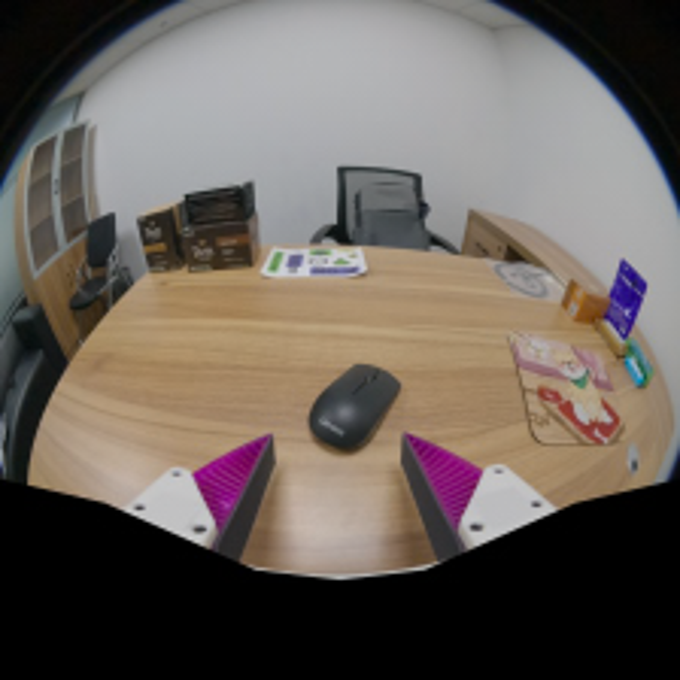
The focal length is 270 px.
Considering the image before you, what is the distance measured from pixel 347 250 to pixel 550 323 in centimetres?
46.1

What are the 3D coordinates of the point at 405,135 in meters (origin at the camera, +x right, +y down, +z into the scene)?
(0.390, -1.225, 1.207)

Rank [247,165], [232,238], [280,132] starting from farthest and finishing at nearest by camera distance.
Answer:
[247,165] → [280,132] → [232,238]

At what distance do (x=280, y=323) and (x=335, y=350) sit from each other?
0.092 meters

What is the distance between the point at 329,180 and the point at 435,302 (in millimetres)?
1366

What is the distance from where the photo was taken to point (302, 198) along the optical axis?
1493 mm

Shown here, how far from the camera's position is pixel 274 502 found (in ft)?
0.602

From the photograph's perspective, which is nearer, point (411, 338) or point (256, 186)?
point (411, 338)

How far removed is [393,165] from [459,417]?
5.211ft

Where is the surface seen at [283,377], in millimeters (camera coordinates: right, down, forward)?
(-63, 44, 289)

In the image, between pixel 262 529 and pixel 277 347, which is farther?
pixel 277 347

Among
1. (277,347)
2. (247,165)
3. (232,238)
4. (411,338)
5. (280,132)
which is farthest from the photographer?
(247,165)

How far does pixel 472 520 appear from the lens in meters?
0.065

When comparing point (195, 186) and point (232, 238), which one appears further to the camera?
point (195, 186)

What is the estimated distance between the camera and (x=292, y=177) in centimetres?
139.8

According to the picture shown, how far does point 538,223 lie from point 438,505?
5.584 feet

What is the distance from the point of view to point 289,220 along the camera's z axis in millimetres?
1576

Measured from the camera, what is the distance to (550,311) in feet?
1.421

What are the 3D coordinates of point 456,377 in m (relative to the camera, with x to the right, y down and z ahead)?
(0.140, 0.047, 0.296)

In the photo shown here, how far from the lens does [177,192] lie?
136.9 cm

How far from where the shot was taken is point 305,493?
192 millimetres

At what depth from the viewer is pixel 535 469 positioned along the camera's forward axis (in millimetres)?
195
